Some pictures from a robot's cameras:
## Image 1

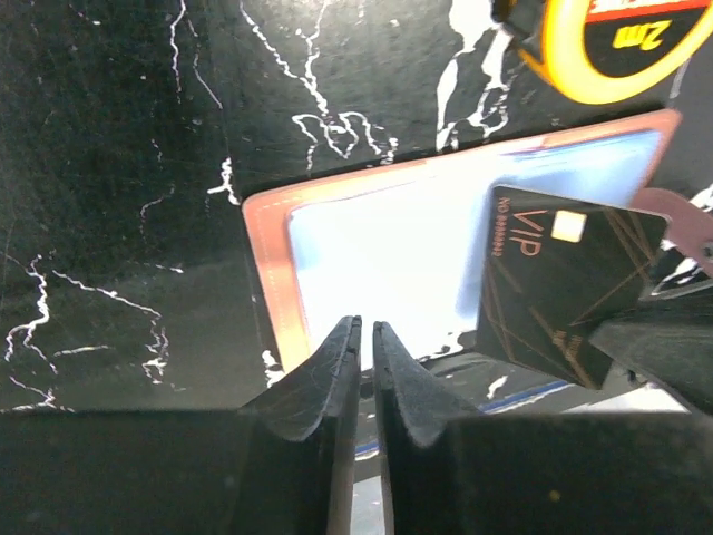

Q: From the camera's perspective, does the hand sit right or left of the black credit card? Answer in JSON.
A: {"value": "left"}
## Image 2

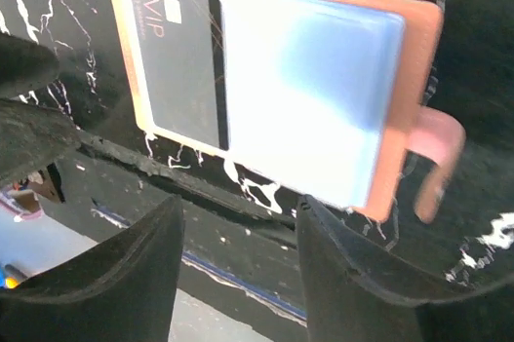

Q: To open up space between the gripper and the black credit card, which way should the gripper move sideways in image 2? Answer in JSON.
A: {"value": "right"}
